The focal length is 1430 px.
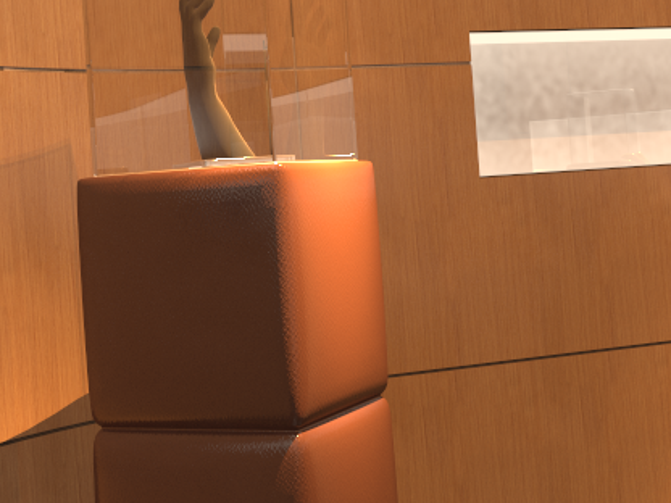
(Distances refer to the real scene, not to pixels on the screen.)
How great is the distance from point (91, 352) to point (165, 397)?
7.2 inches

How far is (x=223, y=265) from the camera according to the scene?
2629 mm

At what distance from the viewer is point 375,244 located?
2.96 meters

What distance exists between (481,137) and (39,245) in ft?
4.41

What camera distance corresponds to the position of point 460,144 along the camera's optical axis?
3958mm

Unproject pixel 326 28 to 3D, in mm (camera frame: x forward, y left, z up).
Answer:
(2869, 18, 451)

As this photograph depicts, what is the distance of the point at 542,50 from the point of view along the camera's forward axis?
13.4 feet

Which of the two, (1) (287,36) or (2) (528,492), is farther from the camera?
(2) (528,492)

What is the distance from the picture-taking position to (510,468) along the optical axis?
13.2 feet

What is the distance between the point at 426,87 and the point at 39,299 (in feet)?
4.15

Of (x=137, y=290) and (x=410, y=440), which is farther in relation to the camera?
(x=410, y=440)

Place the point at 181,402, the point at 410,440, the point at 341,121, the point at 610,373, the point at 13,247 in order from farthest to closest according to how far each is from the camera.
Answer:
the point at 610,373 > the point at 410,440 > the point at 13,247 > the point at 341,121 > the point at 181,402

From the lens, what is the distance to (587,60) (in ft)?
13.6

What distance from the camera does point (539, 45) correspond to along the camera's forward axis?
4.07 metres

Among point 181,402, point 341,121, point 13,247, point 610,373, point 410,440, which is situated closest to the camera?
point 181,402

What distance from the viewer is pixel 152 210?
2.68m

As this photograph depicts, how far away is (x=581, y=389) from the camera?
4128mm

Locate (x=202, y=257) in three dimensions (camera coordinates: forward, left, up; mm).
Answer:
(2643, 246, -10)

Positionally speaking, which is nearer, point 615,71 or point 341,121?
point 341,121

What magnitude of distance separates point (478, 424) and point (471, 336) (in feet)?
0.79

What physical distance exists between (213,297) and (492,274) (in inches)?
59.6

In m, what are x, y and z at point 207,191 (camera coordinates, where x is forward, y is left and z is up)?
(2.64, 0.24, 0.11)

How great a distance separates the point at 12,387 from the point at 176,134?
820 millimetres
